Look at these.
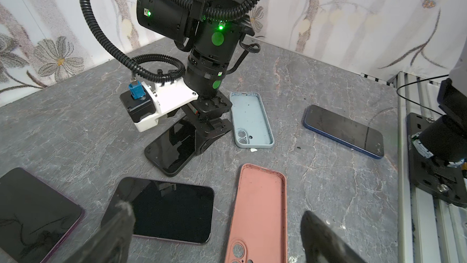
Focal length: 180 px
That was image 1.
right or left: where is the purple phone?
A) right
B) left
B

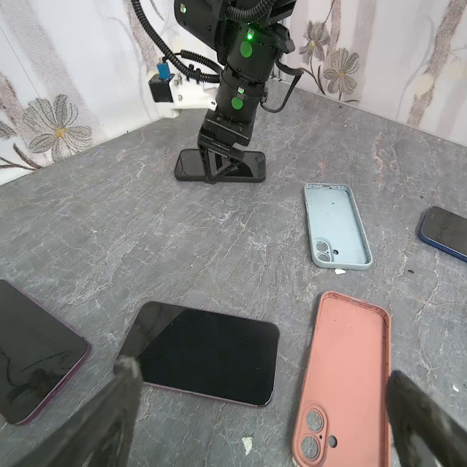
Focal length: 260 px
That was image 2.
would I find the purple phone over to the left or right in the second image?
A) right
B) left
B

